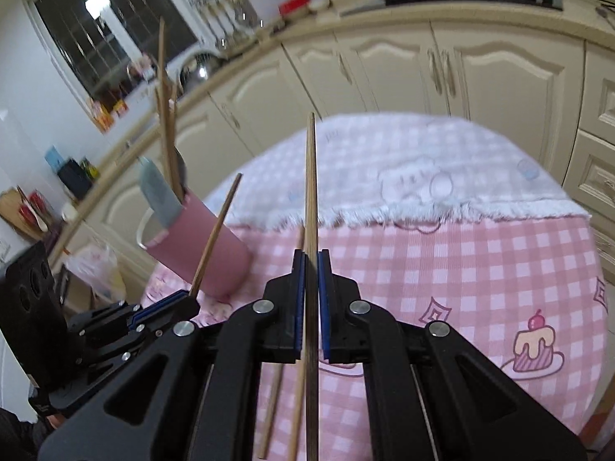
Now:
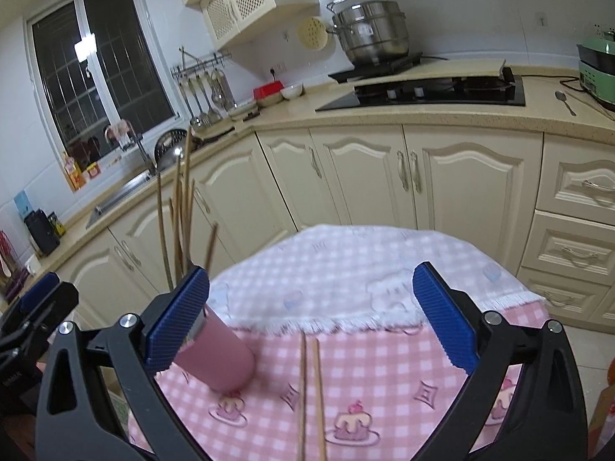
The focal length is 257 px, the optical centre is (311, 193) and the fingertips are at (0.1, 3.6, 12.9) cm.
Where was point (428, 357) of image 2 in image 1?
[444, 265]
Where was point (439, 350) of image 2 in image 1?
[459, 258]
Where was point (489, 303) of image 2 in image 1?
[525, 207]
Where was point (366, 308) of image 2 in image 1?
[374, 198]
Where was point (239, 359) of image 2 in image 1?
[229, 258]
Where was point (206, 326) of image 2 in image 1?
[183, 215]
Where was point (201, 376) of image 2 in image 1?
[180, 272]
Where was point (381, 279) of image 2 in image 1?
[395, 166]
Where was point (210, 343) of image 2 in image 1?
[190, 235]
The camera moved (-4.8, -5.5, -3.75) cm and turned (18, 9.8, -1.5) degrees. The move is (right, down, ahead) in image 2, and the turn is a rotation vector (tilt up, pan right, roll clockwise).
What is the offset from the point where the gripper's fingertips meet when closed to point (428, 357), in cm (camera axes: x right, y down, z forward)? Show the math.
Same point in image 1: (444, 265)
Lens distortion: too large to triangulate
Depth by eye ≈ 20.9 cm
Right of the camera ≈ 12.3 cm
Down from the camera ≈ 17.3 cm
Offset = (right, down, depth) - fingertips = (12.3, 17.3, 20.9) - (0.1, 3.6, 12.9) = (12.2, 13.7, 8.0) cm
Between the fingers? no
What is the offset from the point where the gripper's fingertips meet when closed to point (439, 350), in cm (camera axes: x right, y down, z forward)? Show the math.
Same point in image 1: (459, 258)
Lens distortion: too large to triangulate
Depth by eye ≈ 21.0 cm
Right of the camera ≈ 13.6 cm
Down from the camera ≈ 16.8 cm
Offset = (right, down, depth) - fingertips = (13.6, 16.8, 21.0) - (0.1, 3.6, 12.9) = (13.5, 13.2, 8.1) cm
Between the fingers? no
